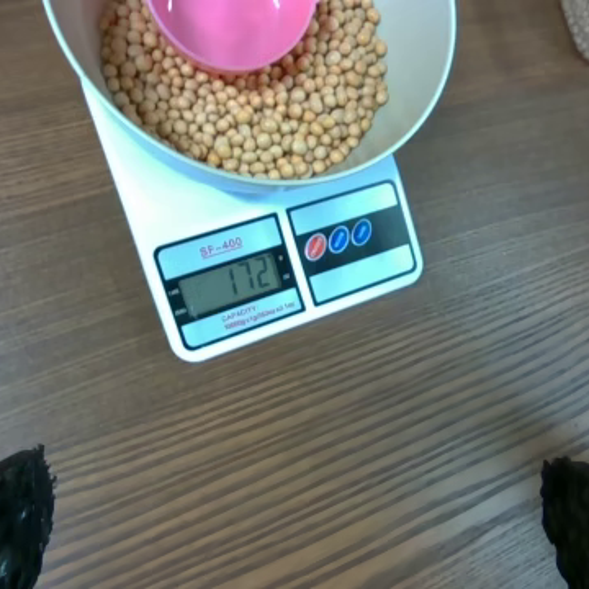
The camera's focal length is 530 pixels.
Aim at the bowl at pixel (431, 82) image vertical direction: up
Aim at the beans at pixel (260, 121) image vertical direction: up
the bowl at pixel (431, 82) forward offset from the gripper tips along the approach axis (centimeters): 17.8
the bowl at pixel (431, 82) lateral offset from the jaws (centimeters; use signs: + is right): 5.2
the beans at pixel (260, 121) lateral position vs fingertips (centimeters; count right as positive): -2.4
